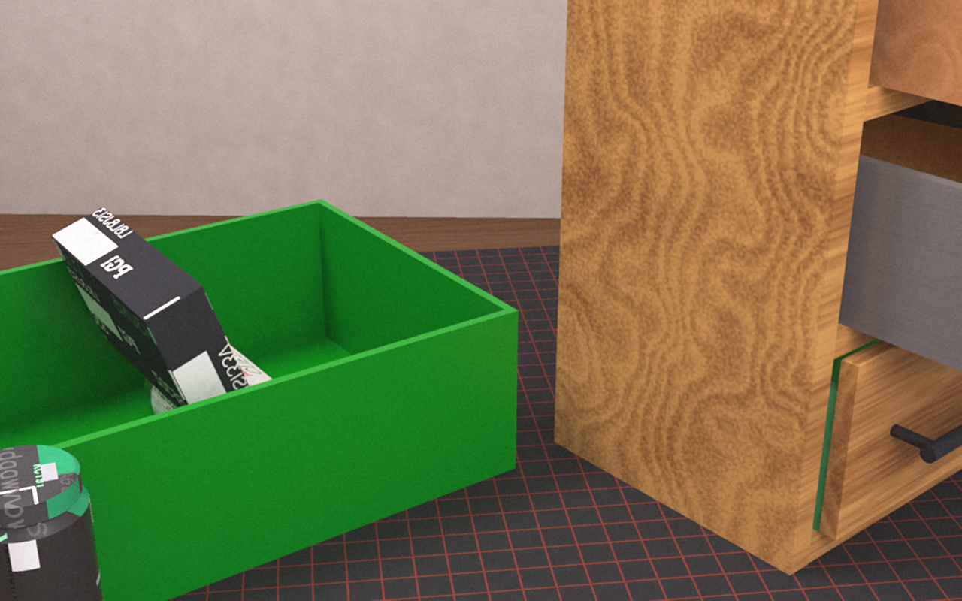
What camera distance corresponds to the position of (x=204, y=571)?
80.1 centimetres

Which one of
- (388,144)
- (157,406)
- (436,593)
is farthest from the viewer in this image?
(388,144)

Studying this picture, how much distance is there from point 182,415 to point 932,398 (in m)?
0.458

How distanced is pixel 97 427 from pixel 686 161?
0.471 metres

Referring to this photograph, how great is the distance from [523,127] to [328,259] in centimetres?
206.4

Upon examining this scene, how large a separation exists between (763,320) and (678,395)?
3.75 inches

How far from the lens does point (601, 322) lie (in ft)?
2.914

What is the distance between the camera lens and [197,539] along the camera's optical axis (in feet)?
2.593

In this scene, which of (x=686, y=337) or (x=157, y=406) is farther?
(x=157, y=406)

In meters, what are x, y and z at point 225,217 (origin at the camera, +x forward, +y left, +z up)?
(3.179, 0.606, 0.197)

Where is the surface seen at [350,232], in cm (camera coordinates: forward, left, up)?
(103.2, 10.0, 5.2)

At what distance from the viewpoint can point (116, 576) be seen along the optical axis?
2.513 feet

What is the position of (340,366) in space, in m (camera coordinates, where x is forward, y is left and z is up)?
(0.809, 0.084, -0.040)

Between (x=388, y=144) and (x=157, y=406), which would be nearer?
(x=157, y=406)

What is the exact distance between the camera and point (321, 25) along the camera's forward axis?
9.848ft

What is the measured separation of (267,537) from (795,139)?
1.283ft

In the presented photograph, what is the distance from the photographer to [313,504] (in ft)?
2.736

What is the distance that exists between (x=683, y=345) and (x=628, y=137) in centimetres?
13.3

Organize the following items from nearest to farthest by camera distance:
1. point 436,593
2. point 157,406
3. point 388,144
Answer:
1. point 436,593
2. point 157,406
3. point 388,144

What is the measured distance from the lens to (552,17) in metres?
2.988

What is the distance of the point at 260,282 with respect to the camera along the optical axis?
105.8 cm

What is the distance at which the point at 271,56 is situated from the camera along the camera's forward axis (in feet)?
9.946
